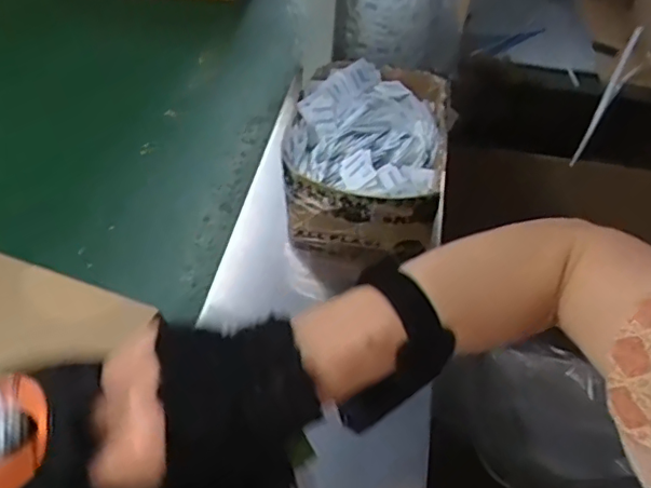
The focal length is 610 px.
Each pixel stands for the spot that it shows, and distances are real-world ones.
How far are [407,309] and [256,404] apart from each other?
4.06 inches

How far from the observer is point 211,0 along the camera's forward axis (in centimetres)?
109.5

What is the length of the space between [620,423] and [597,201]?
0.77m

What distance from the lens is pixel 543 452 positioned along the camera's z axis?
2.476 feet

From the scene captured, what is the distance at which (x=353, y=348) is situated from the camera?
1.006 feet

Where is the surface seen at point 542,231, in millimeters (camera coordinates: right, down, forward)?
(126, -7, 351)

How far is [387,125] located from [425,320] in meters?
0.41

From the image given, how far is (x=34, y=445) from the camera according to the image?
255 mm

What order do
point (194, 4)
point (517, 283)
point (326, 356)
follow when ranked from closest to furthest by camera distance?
point (326, 356) → point (517, 283) → point (194, 4)

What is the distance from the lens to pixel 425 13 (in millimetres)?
759

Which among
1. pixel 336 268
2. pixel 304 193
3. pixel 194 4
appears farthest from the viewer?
pixel 194 4

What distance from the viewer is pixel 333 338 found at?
313 mm

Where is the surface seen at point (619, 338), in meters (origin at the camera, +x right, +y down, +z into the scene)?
(0.132, 0.043, 0.273)

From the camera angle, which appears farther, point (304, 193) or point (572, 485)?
point (572, 485)

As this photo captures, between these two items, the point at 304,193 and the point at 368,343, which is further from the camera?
the point at 304,193

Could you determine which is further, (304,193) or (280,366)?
(304,193)

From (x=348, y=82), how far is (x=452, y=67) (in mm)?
283

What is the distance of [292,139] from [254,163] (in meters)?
0.14

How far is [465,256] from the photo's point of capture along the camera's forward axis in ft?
1.16

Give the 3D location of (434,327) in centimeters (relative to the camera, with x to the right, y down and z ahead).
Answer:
(5.9, 4.5, 32.9)

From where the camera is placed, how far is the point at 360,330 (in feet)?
1.03

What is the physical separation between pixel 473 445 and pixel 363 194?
39.6cm

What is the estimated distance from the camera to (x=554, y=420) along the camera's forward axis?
2.414 feet
